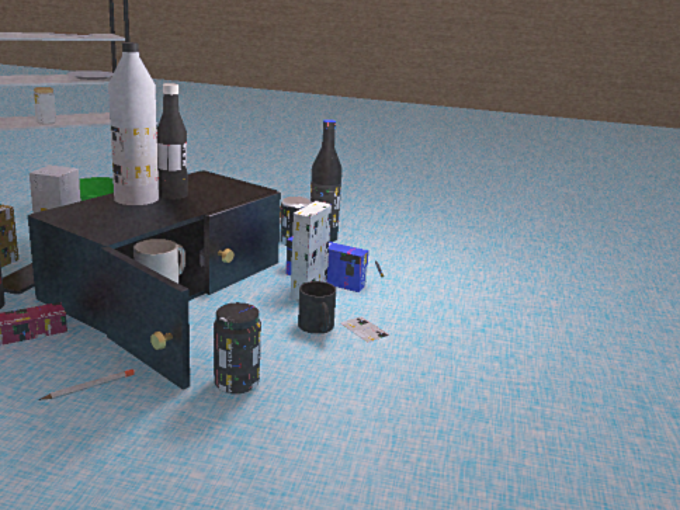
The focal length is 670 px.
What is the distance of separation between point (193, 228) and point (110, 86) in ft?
1.49

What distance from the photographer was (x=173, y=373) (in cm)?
106.4

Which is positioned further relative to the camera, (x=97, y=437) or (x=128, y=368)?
(x=128, y=368)

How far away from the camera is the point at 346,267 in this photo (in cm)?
142.3

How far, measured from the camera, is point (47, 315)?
1175mm

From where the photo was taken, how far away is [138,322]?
1.10 m

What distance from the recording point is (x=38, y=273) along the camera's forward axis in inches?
50.37

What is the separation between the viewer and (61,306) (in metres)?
1.21

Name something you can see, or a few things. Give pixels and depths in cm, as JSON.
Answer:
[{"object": "card", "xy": [364, 329], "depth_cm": 128.1}, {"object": "box", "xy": [6, 328], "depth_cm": 114.2}, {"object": "bottle", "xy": [328, 177], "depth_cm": 162.2}]

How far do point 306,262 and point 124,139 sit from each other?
42.6 centimetres

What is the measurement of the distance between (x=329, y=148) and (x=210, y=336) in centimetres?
60.4

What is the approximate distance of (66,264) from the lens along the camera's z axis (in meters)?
1.22

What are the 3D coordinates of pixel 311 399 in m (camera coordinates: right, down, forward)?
(-0.045, 0.226, 1.061)

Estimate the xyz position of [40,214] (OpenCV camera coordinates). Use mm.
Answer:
(-565, -77, 1256)

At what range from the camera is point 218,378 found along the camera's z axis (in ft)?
3.46

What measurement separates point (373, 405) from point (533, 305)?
52.8 cm
